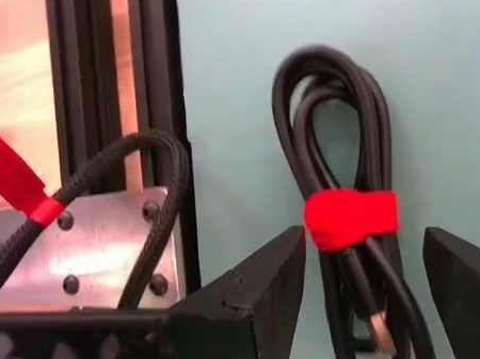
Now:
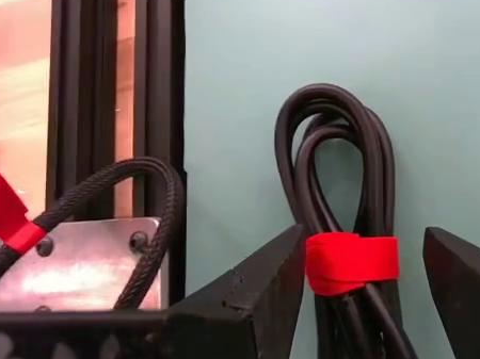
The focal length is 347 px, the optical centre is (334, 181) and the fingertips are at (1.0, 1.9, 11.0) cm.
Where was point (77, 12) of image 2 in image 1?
out of view
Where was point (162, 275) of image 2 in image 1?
[175, 240]
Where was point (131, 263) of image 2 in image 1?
[145, 232]
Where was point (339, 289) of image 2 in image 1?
[341, 242]
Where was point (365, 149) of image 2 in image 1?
[360, 108]
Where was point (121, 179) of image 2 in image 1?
[129, 153]
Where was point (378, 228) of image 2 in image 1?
[376, 183]
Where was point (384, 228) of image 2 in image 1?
[382, 182]
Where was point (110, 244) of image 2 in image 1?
[124, 215]
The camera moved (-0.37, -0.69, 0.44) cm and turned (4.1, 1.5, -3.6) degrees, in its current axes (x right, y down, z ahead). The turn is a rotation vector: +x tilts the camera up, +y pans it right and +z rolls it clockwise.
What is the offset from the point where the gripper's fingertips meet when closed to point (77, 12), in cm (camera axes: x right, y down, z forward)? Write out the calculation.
Match in image 1: out of view, so can't triangulate
Depth: about 16.5 cm
Right of the camera: about -12.4 cm
Down from the camera: about -8.2 cm
From the fingertips = (right, down, depth) - fingertips = (-12.4, -8.2, 16.5) - (1.0, 1.9, 11.0) = (-13.4, -10.1, 5.5) cm
Would closing now pinch that exact spot? no
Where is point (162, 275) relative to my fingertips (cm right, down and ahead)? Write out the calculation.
Match in image 1: (175, 240)
Lens distortion: small
Without the rotation = (175, 240) rotated by (-4.1, -1.5, 3.6) degrees = (157, 256)
Parallax in y = 256 - 275 = -19 px
Pixels from centre = 256 - 181 = 75 px
Depth = (focal length * move down - pixels from centre * move ahead) / parallax = (347 * (-0.69) - 75 * 0.44) / (-19) = (-239.43 - 33) / (-19) = -272.43 / (-19) = 14.3 cm
Right of the camera = (x - centre x) * depth / focal length = (162 - 334) * 14.3 / 347 = -7.1 cm
Down from the camera = (y - centre y) * depth / focal length = (275 - 181) * 14.3 / 347 = 3.9 cm
From the fingertips = (right, down, depth) - fingertips = (-7.1, 3.9, 14.3) - (1.0, 1.9, 11.0) = (-8.1, 2.0, 3.3) cm
Would closing now pinch that exact spot? no
